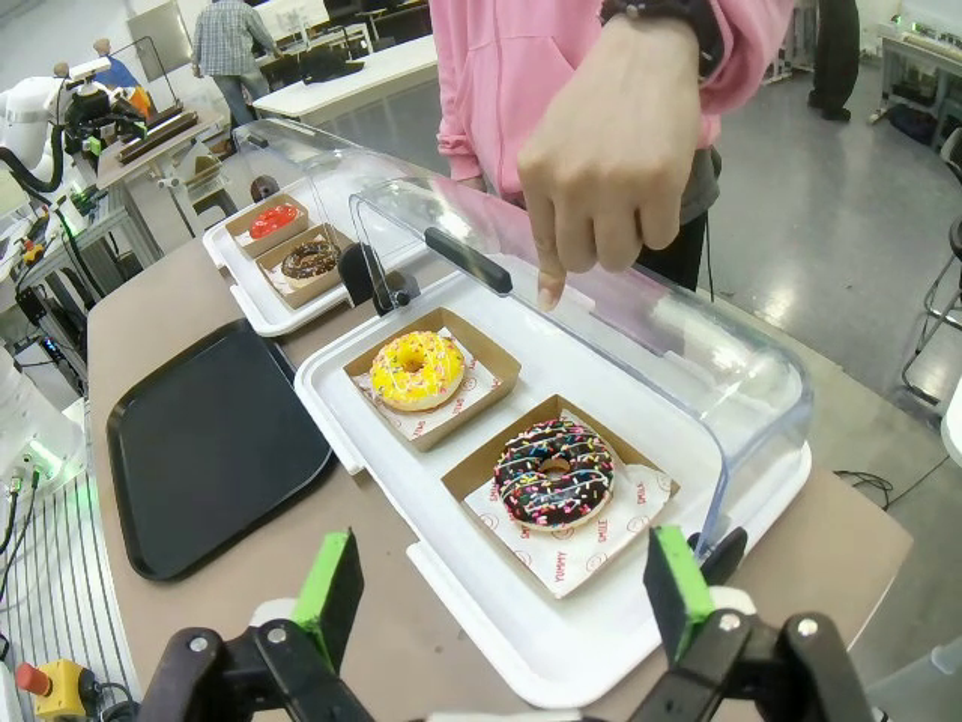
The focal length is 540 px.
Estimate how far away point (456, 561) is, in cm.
40.5
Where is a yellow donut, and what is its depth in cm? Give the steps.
Pixel: (418, 369)
Opposite edges: (372, 370), (463, 370)
Apparent size = 463 − 372 = 91 px
Actual size ≈ 9.2 cm
Depth = focal length × actual size / apparent size = 540 × 9.2 / 91 = 54.6 cm
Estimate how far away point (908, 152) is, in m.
2.346
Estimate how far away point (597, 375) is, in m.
0.514
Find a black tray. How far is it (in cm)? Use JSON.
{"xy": [215, 444], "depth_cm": 55.5}
